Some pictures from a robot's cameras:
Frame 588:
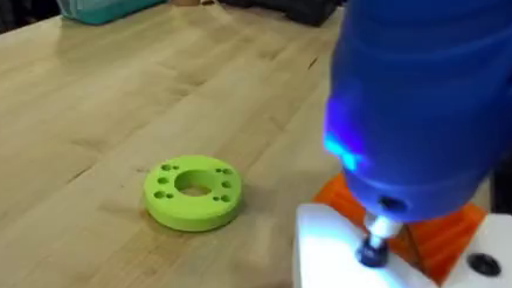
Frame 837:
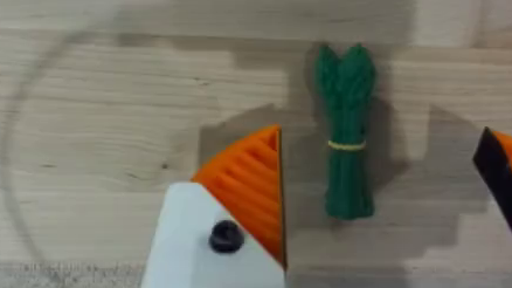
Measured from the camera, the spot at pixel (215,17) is 195 millimetres away.
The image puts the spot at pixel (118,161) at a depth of 213 millimetres.
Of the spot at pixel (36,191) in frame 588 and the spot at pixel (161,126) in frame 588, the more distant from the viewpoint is the spot at pixel (161,126) in frame 588.
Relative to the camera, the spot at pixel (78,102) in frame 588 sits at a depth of 514 millimetres.
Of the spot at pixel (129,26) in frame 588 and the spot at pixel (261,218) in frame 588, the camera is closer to the spot at pixel (261,218) in frame 588.
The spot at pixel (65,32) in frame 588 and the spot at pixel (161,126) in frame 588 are 300 millimetres apart.
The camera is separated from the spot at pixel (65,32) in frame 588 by 670 millimetres.
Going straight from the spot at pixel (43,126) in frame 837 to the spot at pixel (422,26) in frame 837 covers 188 millimetres.
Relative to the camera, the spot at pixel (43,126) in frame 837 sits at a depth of 214 millimetres.
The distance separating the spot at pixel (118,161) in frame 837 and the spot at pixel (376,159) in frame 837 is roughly 128 millimetres.
